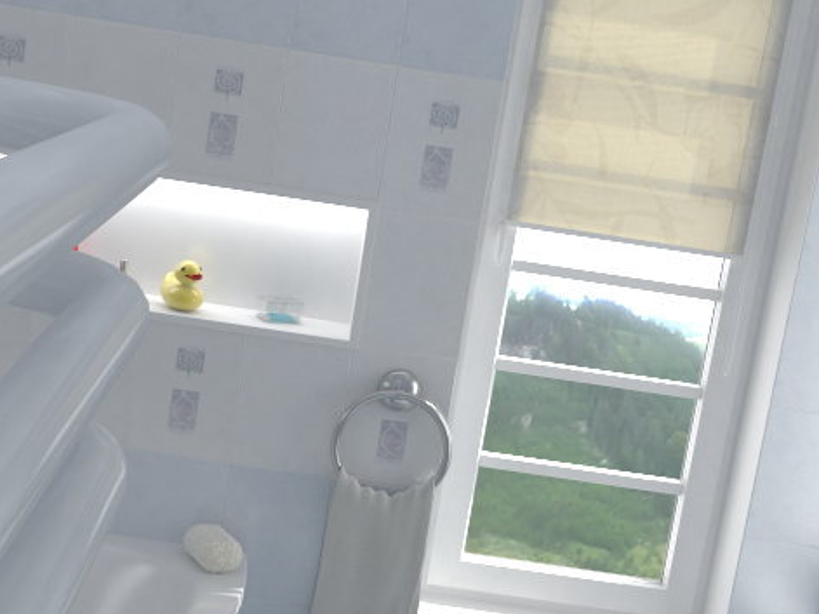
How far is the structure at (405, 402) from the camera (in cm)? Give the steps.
Edges: (332, 439), (450, 439)
Physical span ≈ 28.2 cm
Span in pixels = 450 - 332 = 118 px
Focal length ≈ 1540 px
Distance = focal length · physical span / span in pixels = 1540 · 28.2 / 118 = 368.0 cm
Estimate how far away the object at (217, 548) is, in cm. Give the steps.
Edges: (191, 526), (234, 570)
Physical span ≈ 14.5 cm
Span in pixels = √((234 - 191)² + (570 - 526)²) = 62 px
Distance = focal length · physical span / span in pixels = 1540 · 14.5 / 62 = 360.2 cm
